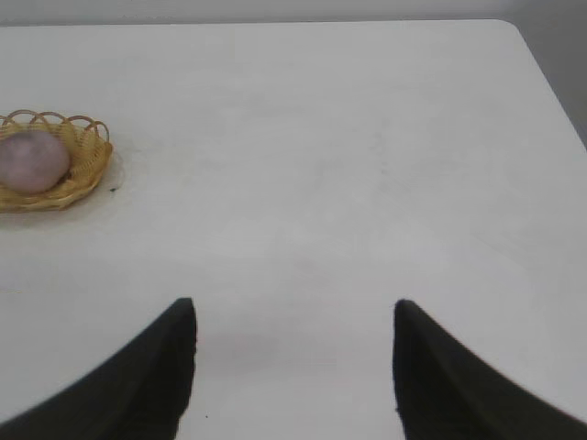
Measured from the camera, the closer of pixel x=65, y=206 and pixel x=448, y=421 is pixel x=448, y=421.
Pixel x=300, y=258 is at a depth of 402 millimetres.
Pixel x=117, y=178 appears at a camera distance of 465 millimetres.
For pixel x=292, y=421 versus pixel x=174, y=329, the deeper object is pixel x=292, y=421.
A string stretched from pixel x=448, y=421 to pixel x=292, y=421 would measure 256 millimetres.
Pixel x=14, y=219 sits 431 millimetres from the camera.
A string stretched from pixel x=174, y=329 to pixel x=65, y=206 would measure 390 millimetres.
In the real scene, pixel x=14, y=219 and pixel x=300, y=258 are separated by 263 millimetres, point to point.
